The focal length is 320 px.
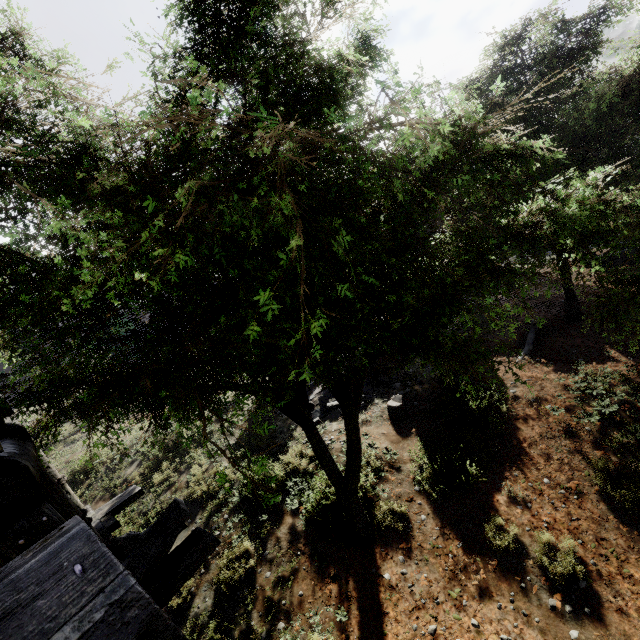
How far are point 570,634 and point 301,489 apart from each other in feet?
16.9

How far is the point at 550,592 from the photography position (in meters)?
5.04

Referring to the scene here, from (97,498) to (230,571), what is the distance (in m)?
6.42

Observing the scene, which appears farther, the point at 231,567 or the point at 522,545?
the point at 231,567

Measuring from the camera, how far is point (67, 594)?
941 mm

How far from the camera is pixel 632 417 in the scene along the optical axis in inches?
273

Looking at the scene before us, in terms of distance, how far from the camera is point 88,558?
1019 millimetres

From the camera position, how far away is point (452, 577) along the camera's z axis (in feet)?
18.2

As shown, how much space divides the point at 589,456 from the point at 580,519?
1390mm

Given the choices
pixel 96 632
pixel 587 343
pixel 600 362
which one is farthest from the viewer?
pixel 587 343

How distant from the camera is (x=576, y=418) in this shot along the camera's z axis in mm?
7379

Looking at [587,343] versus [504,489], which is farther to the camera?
[587,343]

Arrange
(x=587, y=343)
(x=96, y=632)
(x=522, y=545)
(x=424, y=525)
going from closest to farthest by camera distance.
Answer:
1. (x=96, y=632)
2. (x=522, y=545)
3. (x=424, y=525)
4. (x=587, y=343)

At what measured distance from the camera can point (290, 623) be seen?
5.62m

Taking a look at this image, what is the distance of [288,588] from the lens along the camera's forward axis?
19.9ft

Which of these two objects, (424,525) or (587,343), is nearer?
(424,525)

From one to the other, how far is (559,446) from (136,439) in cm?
1358

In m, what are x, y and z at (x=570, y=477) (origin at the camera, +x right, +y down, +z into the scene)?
(4.98, 3.13, 6.36)

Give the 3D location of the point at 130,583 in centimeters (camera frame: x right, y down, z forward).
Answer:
(-59, 82, 100)

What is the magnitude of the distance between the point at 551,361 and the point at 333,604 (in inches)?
332

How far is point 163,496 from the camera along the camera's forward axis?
913 cm

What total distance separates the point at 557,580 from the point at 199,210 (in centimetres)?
724

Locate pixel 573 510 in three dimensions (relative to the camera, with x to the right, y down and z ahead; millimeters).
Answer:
(4676, 3514, 5902)
